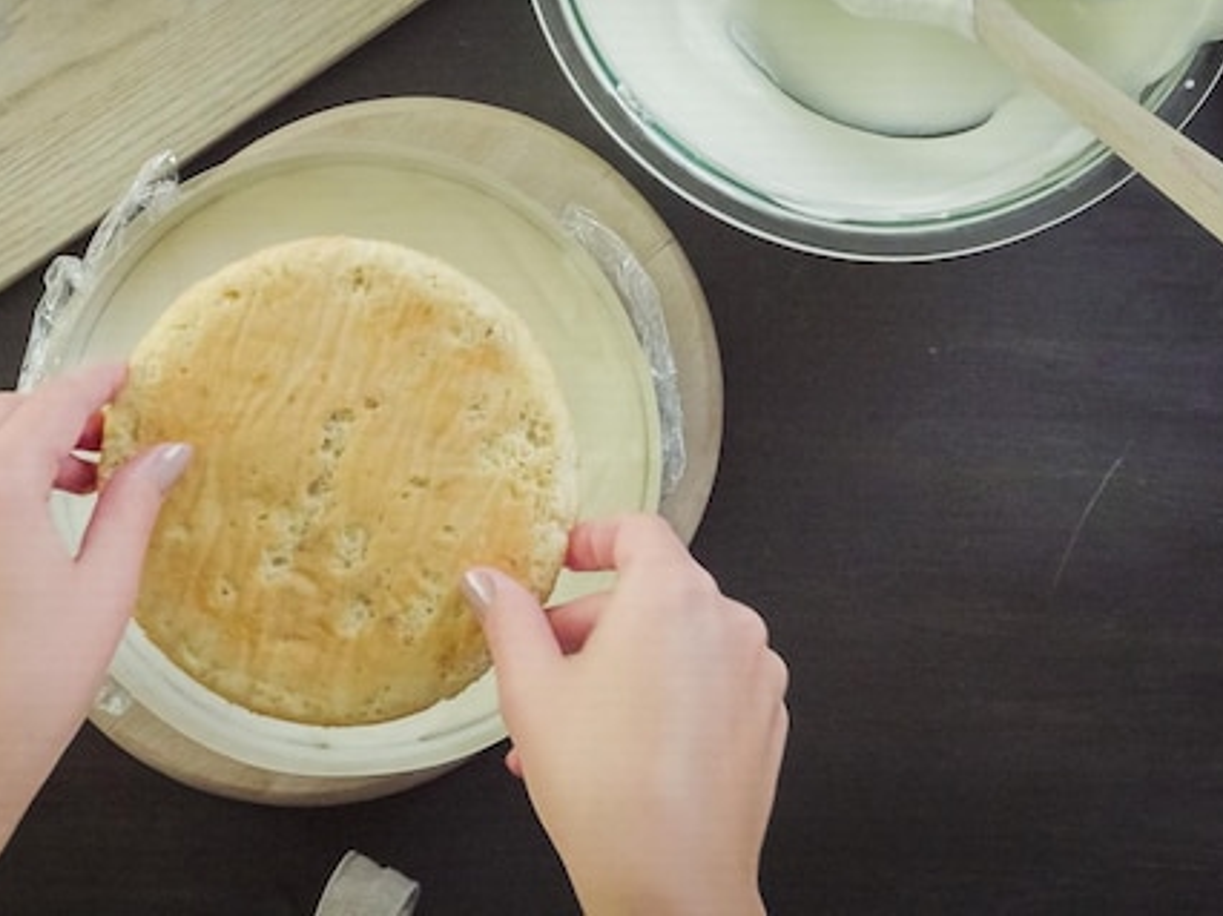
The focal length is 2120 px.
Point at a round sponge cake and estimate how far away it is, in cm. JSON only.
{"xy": [343, 478], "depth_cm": 83.5}
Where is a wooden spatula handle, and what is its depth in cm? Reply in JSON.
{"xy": [1187, 173], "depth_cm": 71.2}
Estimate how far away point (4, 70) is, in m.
0.961
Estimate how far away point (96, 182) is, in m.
0.961
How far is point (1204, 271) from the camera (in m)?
0.968
